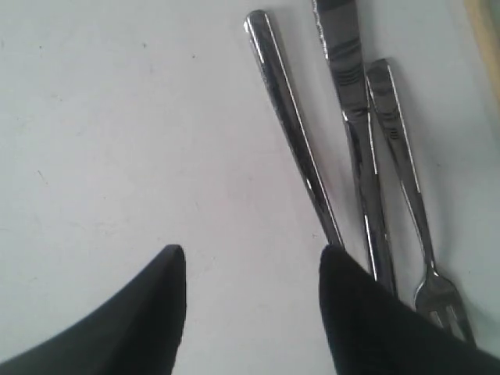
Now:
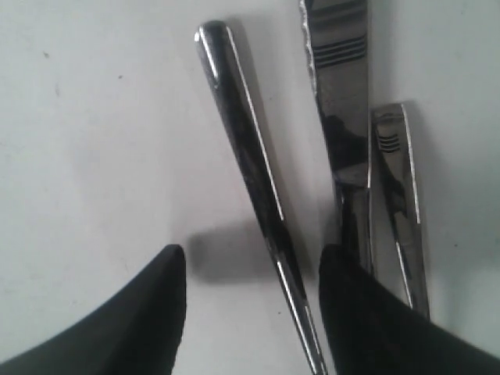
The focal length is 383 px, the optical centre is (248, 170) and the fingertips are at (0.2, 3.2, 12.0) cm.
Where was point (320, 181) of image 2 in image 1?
[334, 124]
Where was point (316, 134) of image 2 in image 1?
[329, 87]
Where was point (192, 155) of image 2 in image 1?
[242, 109]
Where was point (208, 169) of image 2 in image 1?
[254, 118]
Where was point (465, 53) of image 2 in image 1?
[424, 19]
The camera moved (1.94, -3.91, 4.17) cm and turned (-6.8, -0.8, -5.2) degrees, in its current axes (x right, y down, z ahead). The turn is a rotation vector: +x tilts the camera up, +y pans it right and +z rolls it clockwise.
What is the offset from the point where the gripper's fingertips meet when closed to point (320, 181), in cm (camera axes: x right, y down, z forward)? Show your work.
Same point in image 1: (334, 124)
Lens distortion: small
Corrected for the turn = (334, 124) rotated by (6.8, 0.8, 5.2) degrees = (347, 85)
Shift in y = 85 - 181 = -96 px
Pixels from centre = 85 - 170 = -85 px
Depth = (focal length · move down - pixels from centre · move ahead) / shift = (383 · (-3.91) - (-85) · 4.17) / (-96) = (-1497.53 - (-354.45)) / (-96) = -1143.08 / (-96) = 11.9 cm
Right of the camera = (x - centre x) · depth / focal length = (320 - 248) · 11.9 / 383 = 2.2 cm
Down from the camera = (y - centre y) · depth / focal length = (181 - 170) · 11.9 / 383 = 0.3 cm
Offset = (right, down, depth) - fingertips = (2.2, 0.3, 11.9) - (0.2, 3.2, 12.0) = (2.0, -2.9, -0.1) cm
Would closing now pinch that exact spot? no
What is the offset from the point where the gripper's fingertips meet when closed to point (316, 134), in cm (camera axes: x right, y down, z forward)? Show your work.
Same point in image 1: (329, 87)
Lens distortion: small
Corrected for the turn = (329, 87) rotated by (6.8, 0.8, 5.2) degrees = (347, 46)
Shift in y = 46 - 134 = -88 px
Pixels from centre = 46 - 170 = -124 px
Depth = (focal length · move down - pixels from centre · move ahead) / shift = (383 · (-3.91) - (-124) · 4.17) / (-88) = (-1497.53 - (-517.08)) / (-88) = -980.45 / (-88) = 11.1 cm
Right of the camera = (x - centre x) · depth / focal length = (316 - 248) · 11.1 / 383 = 2.0 cm
Down from the camera = (y - centre y) · depth / focal length = (134 - 170) · 11.1 / 383 = -1.0 cm
Offset = (right, down, depth) - fingertips = (2.0, -1.0, 11.1) - (0.2, 3.2, 12.0) = (1.8, -4.2, -0.9) cm
Would closing now pinch that exact spot? no
